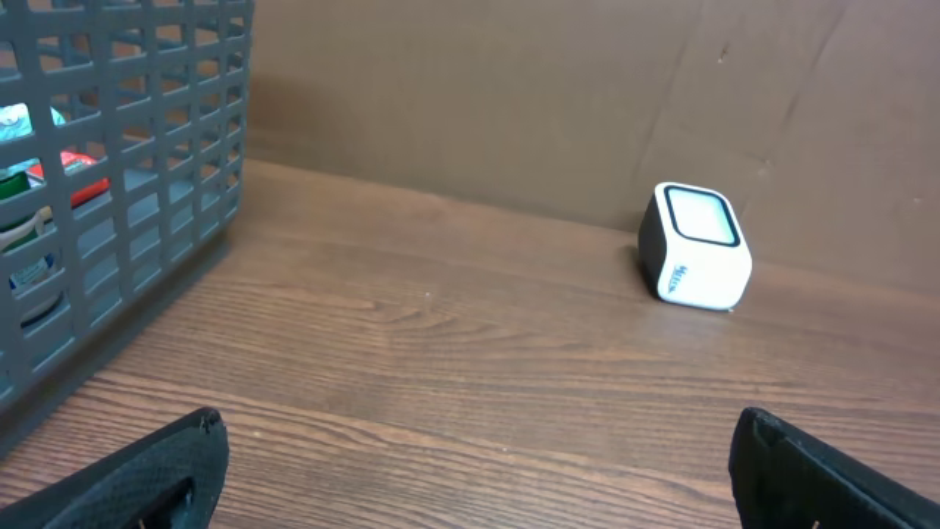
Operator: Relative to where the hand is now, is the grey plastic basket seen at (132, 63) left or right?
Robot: left
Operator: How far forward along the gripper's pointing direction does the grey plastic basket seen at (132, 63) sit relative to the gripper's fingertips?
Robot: 19 cm
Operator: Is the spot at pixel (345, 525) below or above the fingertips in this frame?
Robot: below
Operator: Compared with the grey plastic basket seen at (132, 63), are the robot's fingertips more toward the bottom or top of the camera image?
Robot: bottom
